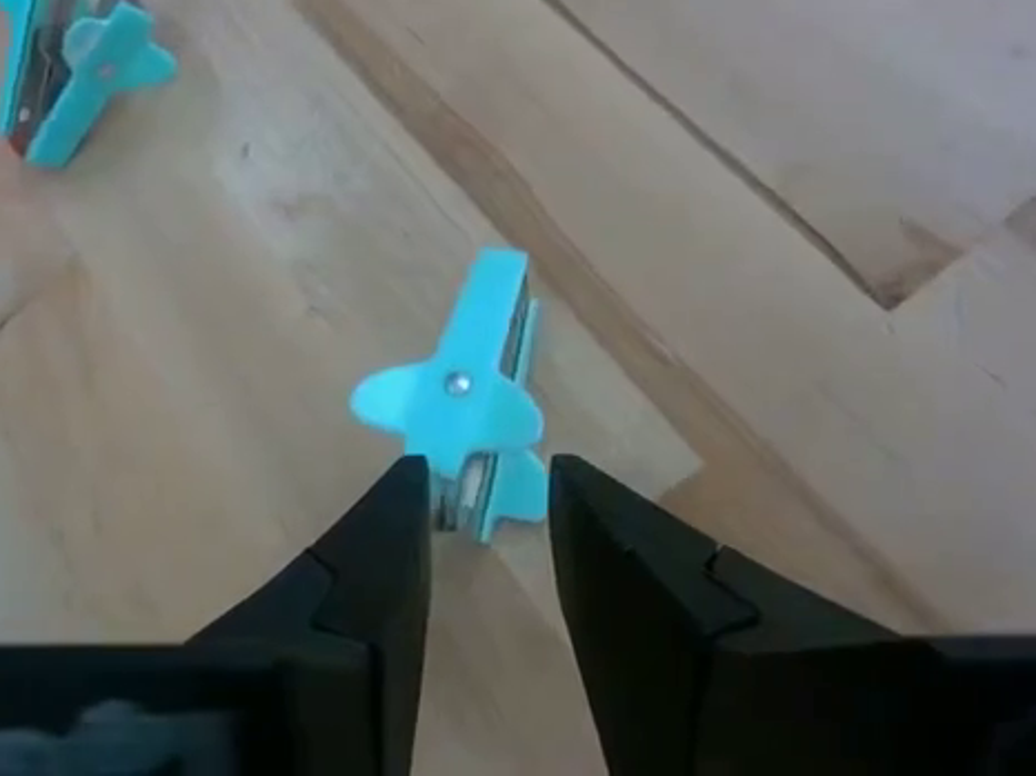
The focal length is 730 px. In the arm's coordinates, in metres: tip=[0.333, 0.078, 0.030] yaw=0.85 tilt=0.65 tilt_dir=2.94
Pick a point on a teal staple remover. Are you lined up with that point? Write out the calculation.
Teal staple remover: at (470, 412)
Going straight down, the gripper lands at: (559, 503)
Offset right in the image ≈ -0.014 m
Offset up in the image ≈ 0.017 m
Image right, in the arm's axes = (cos(yaw), sin(yaw)) = (cos(0.85), sin(0.85)) = (0.660, 0.751)
Image up, in the arm's axes = (-sin(yaw), cos(yaw)) = (-0.751, 0.660)
Move = offset right × image right + offset up × image up = -0.014 × (0.660, 0.751) + 0.017 × (-0.751, 0.660) = (-0.022, 0.001) m
Target = tip + move = (0.333, 0.078) + (-0.022, 0.001) = (0.311, 0.079) m
Distance to move = √((-0.022)² + 0.001²) = 0.022 m
Lined up (within 0.02 m)? 0.022 ≥ 0.02, so no
